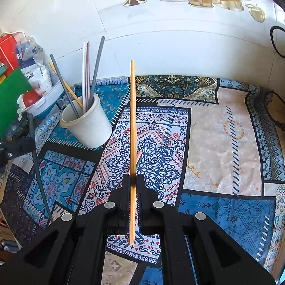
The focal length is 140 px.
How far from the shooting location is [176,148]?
25.7 cm

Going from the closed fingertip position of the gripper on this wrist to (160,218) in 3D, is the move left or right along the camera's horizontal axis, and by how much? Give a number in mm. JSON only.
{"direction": "right", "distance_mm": 22}

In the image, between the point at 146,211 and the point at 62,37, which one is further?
the point at 62,37

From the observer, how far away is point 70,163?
28.8 cm

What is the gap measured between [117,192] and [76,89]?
0.502 metres

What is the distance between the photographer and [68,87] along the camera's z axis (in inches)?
9.99

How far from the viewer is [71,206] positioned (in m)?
0.225

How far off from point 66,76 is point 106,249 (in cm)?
56.2

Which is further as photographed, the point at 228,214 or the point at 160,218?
the point at 228,214

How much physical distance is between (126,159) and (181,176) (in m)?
0.112

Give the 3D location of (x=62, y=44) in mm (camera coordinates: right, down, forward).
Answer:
(-253, -329, 301)

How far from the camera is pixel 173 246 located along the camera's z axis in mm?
47

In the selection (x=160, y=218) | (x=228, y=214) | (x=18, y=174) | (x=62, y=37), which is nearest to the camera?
(x=160, y=218)

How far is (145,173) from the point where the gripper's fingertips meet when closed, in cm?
11.7

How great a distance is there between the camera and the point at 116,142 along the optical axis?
295 millimetres

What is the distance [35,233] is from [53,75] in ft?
1.705

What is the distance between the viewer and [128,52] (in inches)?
12.20

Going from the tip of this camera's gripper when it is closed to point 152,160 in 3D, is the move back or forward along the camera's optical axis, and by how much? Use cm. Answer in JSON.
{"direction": "forward", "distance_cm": 12.7}

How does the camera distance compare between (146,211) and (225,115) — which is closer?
(146,211)

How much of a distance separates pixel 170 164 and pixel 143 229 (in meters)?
0.183

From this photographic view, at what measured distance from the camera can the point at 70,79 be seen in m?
0.432

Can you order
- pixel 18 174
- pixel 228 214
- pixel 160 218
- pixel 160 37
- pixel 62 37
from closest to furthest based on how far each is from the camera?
pixel 160 218, pixel 228 214, pixel 160 37, pixel 62 37, pixel 18 174

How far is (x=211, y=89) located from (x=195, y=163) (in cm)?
21.9

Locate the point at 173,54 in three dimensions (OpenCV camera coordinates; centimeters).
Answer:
(8.3, -22.0, 28.3)

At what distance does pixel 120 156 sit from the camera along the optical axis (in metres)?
0.274

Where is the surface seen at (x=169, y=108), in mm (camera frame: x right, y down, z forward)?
(68, -83, 322)

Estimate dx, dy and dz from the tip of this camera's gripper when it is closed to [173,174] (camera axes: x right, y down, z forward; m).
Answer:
(0.065, 0.018, 0.103)
